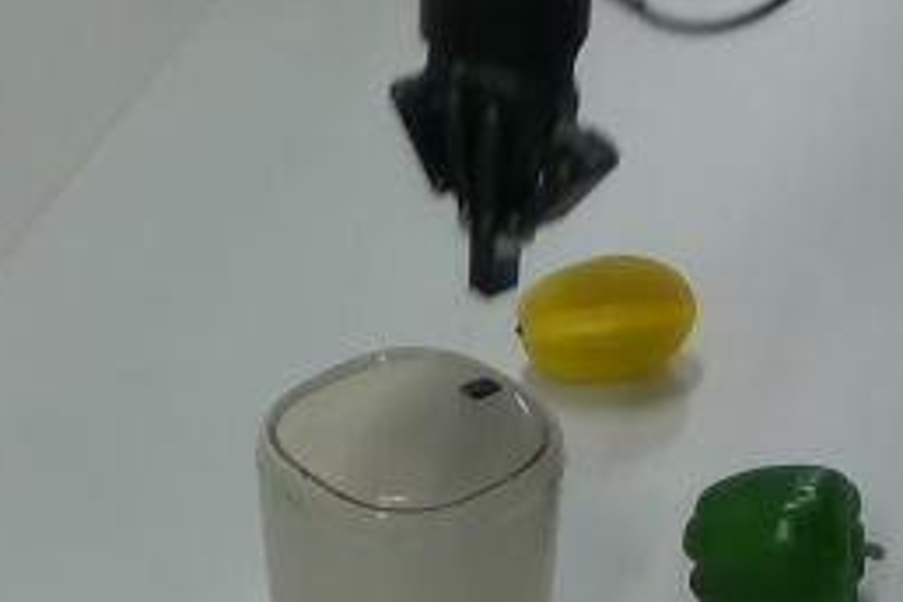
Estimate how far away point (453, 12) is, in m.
0.90
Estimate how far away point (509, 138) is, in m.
0.94
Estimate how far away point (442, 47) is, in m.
0.91
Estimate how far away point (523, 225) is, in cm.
95.2
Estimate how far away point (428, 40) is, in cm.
92.1
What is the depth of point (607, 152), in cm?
91.7
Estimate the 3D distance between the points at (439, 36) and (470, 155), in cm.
6.9
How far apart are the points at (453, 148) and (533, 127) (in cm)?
5.2
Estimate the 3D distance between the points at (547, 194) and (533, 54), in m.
0.06
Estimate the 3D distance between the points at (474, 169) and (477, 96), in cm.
3.6
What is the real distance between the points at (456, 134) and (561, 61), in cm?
7.0
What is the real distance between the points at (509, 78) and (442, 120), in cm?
6.8
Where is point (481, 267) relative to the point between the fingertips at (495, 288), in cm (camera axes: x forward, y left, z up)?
-1.4, 0.8, 0.9
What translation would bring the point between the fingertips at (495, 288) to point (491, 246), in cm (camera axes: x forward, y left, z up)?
-2.5, 0.5, 1.7
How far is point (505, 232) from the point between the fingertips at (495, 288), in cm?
4.0
